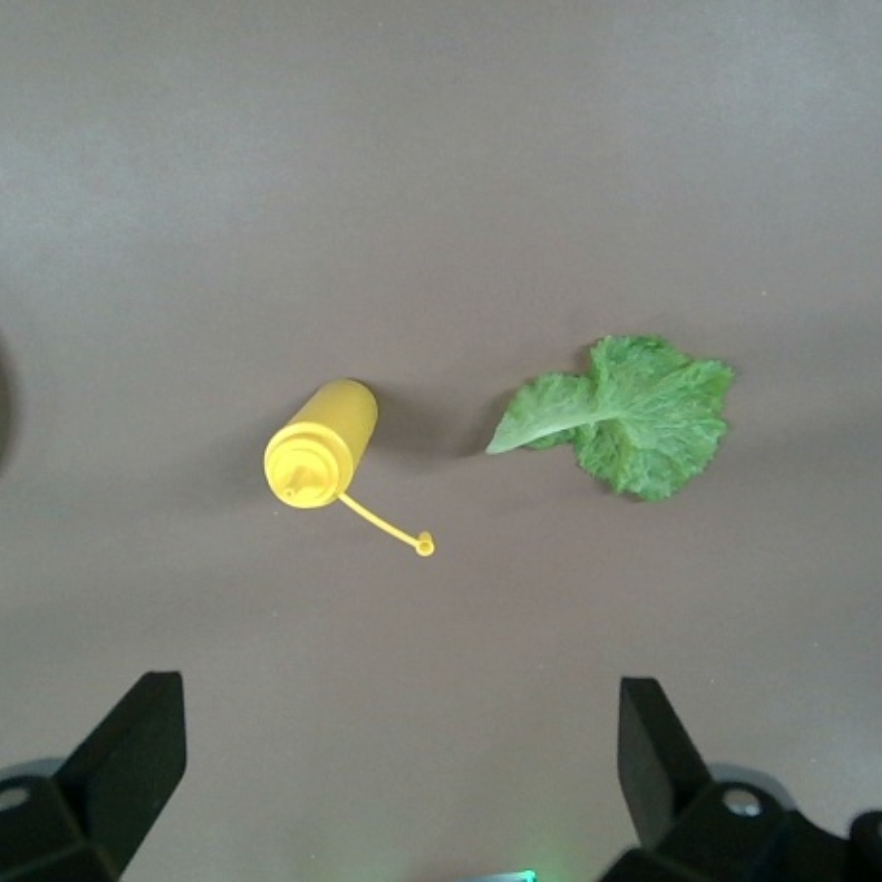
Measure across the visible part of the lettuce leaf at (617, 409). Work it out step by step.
Real span ≈ 14.1 cm
Edge pixels: (531, 381), (719, 442)
Span in pixels = √((719 - 531)² + (442 - 381)²) = 198 px
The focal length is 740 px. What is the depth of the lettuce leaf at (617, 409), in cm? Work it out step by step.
Distance = focal length · real span / span in pixels = 740 · 14.1 / 198 = 52.7 cm
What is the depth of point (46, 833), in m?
0.10
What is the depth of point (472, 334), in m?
0.52
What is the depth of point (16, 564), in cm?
55.7
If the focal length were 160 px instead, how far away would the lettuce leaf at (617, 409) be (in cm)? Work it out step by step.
Distance = focal length · real span / span in pixels = 160 · 14.1 / 198 = 11.4 cm
